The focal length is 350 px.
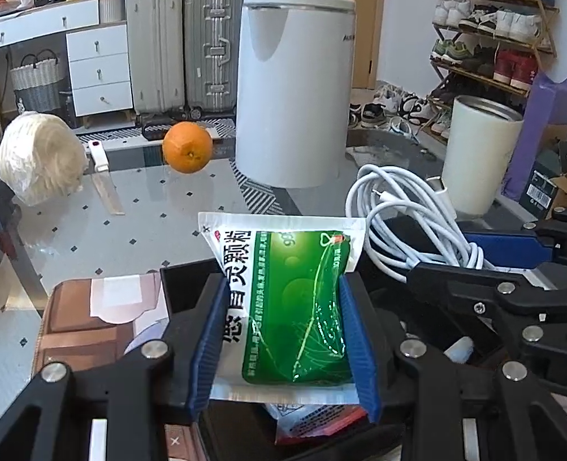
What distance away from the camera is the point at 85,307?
240 millimetres

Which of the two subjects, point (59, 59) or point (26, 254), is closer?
point (26, 254)

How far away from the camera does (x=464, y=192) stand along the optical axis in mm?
353

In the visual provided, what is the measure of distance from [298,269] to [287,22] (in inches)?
11.11

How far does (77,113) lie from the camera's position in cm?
161.7

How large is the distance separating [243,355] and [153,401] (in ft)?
0.156

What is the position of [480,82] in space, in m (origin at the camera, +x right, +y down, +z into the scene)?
(1.032, -0.742, 1.479)

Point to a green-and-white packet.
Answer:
(295, 297)

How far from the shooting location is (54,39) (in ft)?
4.586

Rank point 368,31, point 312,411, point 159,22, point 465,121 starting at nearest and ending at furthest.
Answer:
point 312,411 → point 465,121 → point 159,22 → point 368,31

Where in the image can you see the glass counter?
(151, 224)

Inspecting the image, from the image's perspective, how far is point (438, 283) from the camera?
0.139 m

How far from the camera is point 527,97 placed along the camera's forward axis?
112.4 cm

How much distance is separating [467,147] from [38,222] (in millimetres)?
479

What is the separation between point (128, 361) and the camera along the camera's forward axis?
7.5cm

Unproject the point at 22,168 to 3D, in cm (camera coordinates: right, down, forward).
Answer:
(-29.6, -6.1, 30.8)

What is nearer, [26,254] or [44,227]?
[26,254]

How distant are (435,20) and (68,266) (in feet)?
6.149

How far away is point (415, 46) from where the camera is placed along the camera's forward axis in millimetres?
1982
